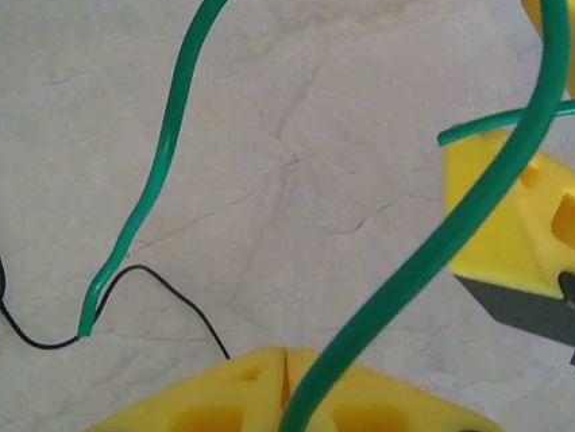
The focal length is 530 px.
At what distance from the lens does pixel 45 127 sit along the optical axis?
216 millimetres

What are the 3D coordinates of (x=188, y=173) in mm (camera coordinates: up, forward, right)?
(20, 250, -47)

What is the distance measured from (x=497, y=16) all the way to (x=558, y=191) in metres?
0.394

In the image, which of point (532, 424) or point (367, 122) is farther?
point (532, 424)

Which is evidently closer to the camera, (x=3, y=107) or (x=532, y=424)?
(x=3, y=107)

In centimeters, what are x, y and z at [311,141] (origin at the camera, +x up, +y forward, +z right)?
(4.2, 29.7, 1.3)

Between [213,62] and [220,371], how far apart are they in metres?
0.216

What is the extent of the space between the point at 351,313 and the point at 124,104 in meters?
0.159

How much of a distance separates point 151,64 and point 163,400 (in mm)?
207

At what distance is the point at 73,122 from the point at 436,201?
23.0 centimetres

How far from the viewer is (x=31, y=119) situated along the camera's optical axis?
0.701 ft

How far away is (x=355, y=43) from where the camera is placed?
1.096ft

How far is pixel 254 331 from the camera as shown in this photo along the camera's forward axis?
25.5 cm

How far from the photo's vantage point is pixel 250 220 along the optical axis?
0.265 m

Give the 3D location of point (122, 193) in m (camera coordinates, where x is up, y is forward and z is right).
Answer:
(0.010, 0.230, -0.072)

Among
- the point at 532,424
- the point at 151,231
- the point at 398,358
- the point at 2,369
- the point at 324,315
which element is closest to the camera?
the point at 2,369

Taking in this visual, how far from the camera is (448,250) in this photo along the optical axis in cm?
5.0

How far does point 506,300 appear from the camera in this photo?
0.120m

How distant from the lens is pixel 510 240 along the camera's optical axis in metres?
0.109

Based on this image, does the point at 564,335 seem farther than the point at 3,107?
No

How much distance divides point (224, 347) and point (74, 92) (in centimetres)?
13.1

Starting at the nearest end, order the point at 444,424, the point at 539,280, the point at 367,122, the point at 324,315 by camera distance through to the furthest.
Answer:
the point at 444,424 → the point at 539,280 → the point at 324,315 → the point at 367,122

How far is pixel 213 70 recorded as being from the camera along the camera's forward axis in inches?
10.56
